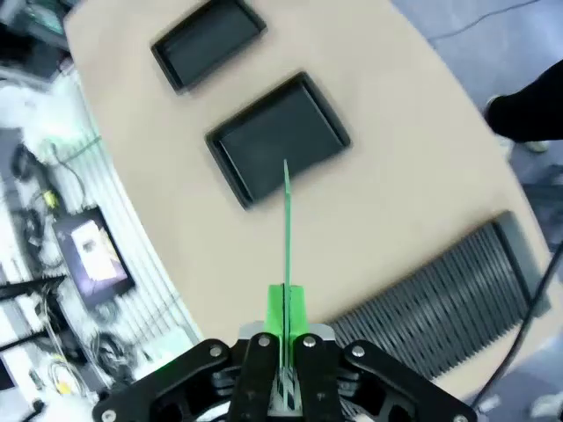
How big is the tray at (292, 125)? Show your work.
Actual size: about 19.0 cm
Opposite edges: (222, 171), (329, 106)
Apparent size = sqrt((329 - 222)^2 + (171 - 106)^2) = 125 px
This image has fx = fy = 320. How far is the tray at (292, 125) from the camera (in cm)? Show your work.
Distance from the camera = focal length * actual size / apparent size = 320 * 19.0 / 125 = 48.6 cm
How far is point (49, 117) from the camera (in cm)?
66.4
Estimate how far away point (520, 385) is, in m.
1.162
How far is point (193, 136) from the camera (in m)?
0.516
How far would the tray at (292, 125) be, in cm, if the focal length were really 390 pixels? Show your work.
Distance from the camera = focal length * actual size / apparent size = 390 * 19.0 / 125 = 59.3 cm
